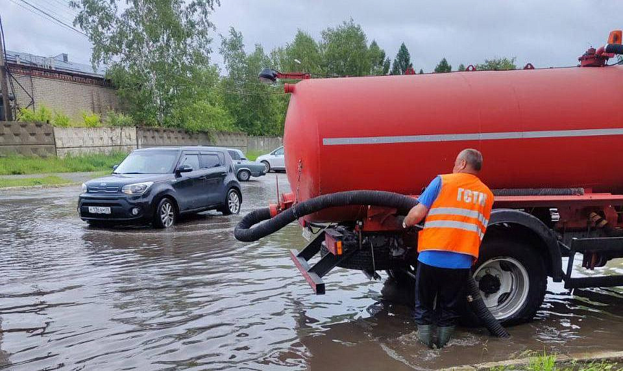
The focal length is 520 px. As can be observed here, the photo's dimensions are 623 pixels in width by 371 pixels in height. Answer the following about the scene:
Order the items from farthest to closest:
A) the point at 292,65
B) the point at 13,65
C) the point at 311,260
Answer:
the point at 292,65
the point at 13,65
the point at 311,260

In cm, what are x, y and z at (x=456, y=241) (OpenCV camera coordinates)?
(123, 47, 443)

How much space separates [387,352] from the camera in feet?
15.1

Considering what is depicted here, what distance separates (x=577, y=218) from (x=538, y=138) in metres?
0.99

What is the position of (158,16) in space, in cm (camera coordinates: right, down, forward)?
(-1089, -1202, 3731)

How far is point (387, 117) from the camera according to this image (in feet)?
16.9

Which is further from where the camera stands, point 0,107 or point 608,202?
point 0,107

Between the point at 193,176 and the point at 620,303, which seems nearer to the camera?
the point at 620,303

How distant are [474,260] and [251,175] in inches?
889

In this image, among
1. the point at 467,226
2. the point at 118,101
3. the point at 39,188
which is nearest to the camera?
the point at 467,226

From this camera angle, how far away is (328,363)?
172 inches

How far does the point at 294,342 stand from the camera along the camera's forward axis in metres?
4.87

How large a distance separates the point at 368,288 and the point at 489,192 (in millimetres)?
2587

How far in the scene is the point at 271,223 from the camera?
5.45 meters

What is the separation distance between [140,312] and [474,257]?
11.6ft

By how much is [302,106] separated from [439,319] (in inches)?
99.3

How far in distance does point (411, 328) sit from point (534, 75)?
9.71 ft

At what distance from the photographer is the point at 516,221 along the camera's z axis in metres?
4.99

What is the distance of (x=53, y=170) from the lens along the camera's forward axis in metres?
25.0

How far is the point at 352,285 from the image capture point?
267 inches

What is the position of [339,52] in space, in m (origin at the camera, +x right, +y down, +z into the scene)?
(3.49, -16.45, 64.75)

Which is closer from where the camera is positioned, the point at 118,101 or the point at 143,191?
the point at 143,191

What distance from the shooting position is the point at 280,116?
63.2 m
